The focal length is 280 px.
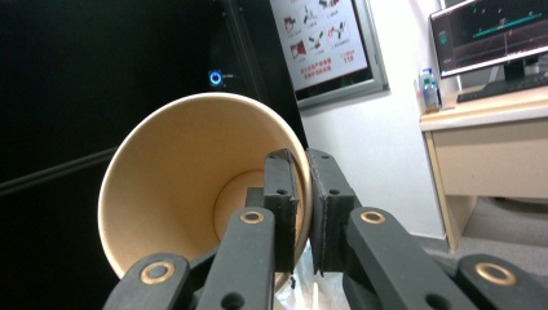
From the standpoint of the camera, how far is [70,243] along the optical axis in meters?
1.02

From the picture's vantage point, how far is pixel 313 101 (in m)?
1.67

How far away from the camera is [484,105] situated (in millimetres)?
1222

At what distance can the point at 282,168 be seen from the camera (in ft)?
0.33

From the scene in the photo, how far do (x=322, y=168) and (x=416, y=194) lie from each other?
1583mm

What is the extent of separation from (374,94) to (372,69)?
0.434 ft

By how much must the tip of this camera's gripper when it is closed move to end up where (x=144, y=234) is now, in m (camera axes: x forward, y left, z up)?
(0.047, 0.082, -0.039)

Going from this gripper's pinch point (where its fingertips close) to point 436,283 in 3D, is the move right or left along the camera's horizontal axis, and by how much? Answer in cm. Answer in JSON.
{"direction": "right", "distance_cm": 2.3}

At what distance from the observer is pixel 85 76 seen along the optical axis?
1.06 metres

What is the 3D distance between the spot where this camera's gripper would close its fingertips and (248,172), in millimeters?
103

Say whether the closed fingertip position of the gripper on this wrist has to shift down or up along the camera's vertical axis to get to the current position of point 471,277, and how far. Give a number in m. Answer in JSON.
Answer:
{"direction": "down", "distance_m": 0.019}

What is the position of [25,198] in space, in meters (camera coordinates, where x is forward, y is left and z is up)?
(0.934, 0.831, -0.146)

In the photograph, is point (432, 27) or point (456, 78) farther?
point (456, 78)

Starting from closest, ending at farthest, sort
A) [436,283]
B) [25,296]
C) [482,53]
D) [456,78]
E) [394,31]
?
[436,283], [25,296], [394,31], [482,53], [456,78]

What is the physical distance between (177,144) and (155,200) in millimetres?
38

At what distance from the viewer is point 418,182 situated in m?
1.46

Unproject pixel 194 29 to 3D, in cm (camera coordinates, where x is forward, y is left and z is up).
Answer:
(137.1, 38.6, 61.7)

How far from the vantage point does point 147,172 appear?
17.0 centimetres

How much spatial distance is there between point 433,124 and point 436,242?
2.182 feet

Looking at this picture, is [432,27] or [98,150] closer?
[98,150]

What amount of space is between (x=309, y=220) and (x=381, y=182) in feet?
5.32

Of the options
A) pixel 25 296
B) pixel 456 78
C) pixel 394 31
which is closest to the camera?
pixel 25 296

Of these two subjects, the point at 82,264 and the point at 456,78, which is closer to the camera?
the point at 82,264

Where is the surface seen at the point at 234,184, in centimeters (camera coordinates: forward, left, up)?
(21.2, 2.9, -2.2)

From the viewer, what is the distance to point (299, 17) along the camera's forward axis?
1.53 meters

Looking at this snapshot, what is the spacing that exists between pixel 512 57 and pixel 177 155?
5.734 feet

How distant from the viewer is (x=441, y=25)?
1481 mm
